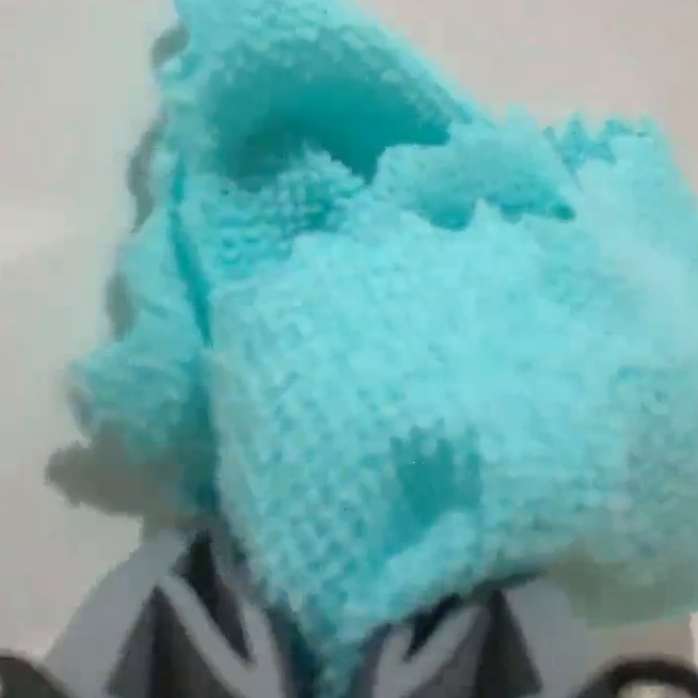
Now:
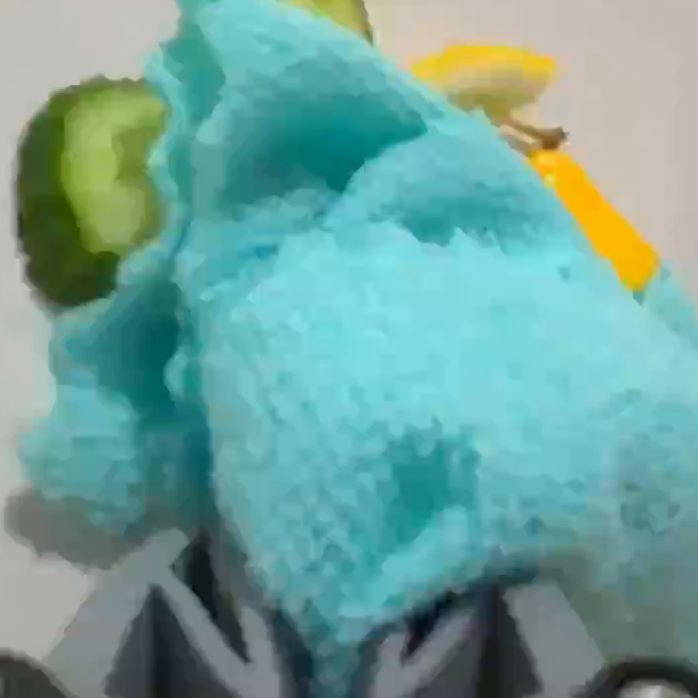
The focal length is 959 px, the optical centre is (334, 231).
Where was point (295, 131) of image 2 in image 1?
moved
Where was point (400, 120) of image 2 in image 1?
moved
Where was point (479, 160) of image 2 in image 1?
moved
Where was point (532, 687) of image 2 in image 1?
on the gripper
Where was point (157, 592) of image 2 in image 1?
on the gripper
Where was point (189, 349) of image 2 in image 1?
moved
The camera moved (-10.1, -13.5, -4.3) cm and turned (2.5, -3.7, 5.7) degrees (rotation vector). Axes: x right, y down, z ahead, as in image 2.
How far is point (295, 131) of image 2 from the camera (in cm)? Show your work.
In image 1: it moved, so can't triangulate
Depth by eye ~ 10.3 cm
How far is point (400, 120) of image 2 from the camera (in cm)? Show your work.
In image 1: it moved, so can't triangulate
Depth by eye ~ 10.6 cm
